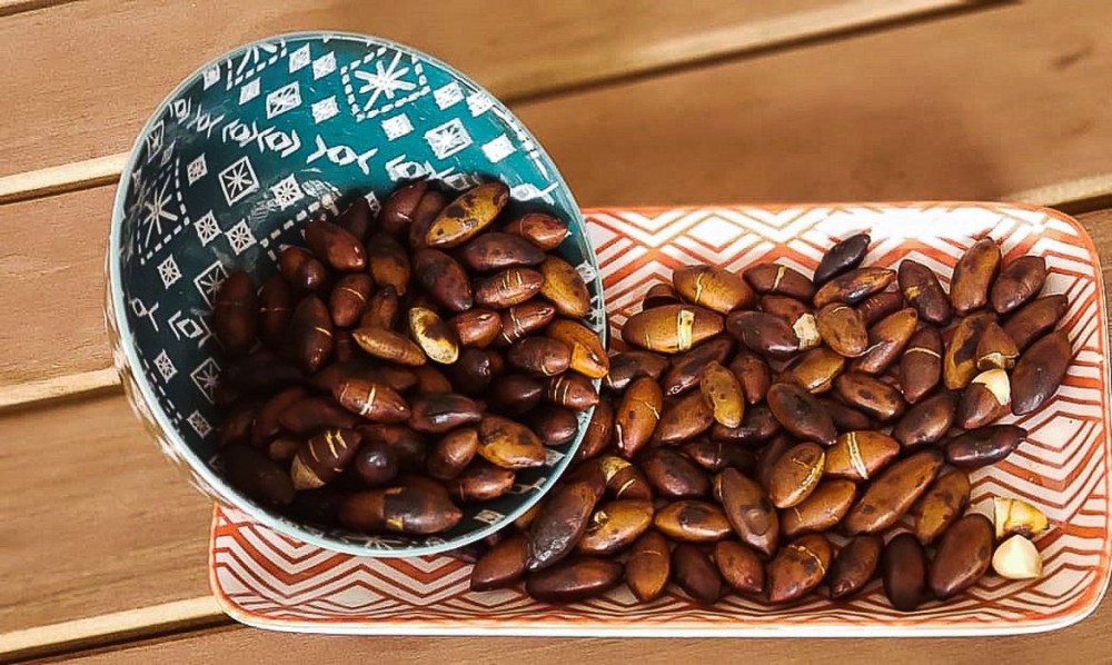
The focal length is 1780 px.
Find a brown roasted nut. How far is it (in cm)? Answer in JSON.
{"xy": [399, 510], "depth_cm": 48.3}
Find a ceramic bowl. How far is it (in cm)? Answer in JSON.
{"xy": [262, 201], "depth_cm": 52.8}
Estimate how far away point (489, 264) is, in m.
0.524
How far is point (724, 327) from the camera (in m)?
0.544
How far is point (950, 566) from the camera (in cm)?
50.0
